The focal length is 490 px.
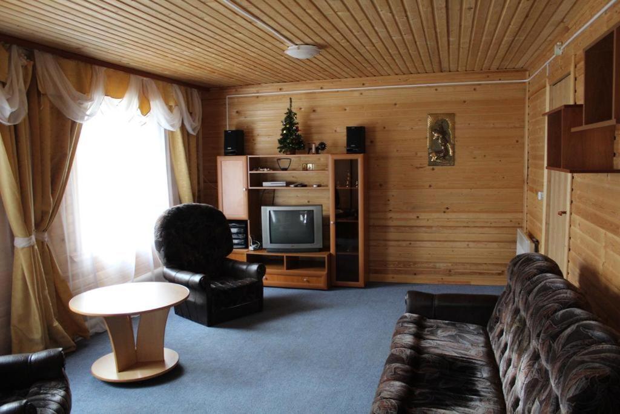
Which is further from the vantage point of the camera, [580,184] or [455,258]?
[455,258]

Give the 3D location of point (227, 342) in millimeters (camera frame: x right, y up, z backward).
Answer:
(-688, -1129, -4094)

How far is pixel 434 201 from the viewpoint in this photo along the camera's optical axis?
19.0 ft

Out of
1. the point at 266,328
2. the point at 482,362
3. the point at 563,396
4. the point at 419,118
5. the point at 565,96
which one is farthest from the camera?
the point at 419,118

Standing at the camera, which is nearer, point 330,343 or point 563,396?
point 563,396

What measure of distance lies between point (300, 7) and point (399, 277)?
375 centimetres

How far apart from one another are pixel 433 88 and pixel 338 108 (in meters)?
1.14

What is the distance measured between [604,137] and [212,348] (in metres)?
3.11

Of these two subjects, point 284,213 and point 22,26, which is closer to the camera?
point 22,26

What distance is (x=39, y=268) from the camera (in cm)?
382

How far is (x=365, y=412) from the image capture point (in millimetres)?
2959

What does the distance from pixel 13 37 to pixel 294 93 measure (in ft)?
10.5

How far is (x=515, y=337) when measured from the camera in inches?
93.9

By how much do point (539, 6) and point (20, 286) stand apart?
4128mm

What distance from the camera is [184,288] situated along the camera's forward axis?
3787 mm

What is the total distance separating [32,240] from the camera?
12.4ft

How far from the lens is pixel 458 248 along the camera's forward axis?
5773mm

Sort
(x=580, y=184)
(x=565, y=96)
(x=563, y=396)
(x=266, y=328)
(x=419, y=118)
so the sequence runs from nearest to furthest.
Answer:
1. (x=563, y=396)
2. (x=580, y=184)
3. (x=565, y=96)
4. (x=266, y=328)
5. (x=419, y=118)

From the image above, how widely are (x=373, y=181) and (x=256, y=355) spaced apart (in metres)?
2.83

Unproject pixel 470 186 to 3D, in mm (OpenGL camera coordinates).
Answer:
(1848, 238, -5676)

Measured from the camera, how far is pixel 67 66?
4.14 meters

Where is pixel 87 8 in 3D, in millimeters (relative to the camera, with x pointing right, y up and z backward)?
(-1343, 1195, -2969)

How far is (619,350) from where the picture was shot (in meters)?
1.51
